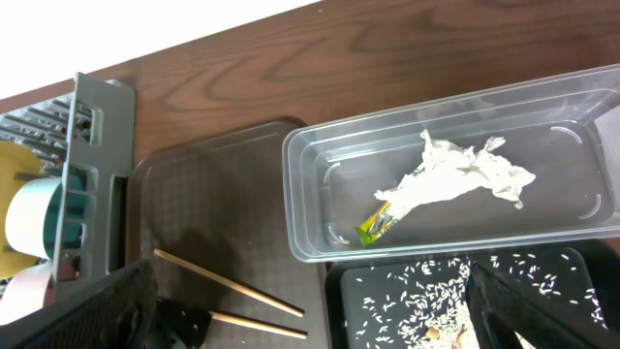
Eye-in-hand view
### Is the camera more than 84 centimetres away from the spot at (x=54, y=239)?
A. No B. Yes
A

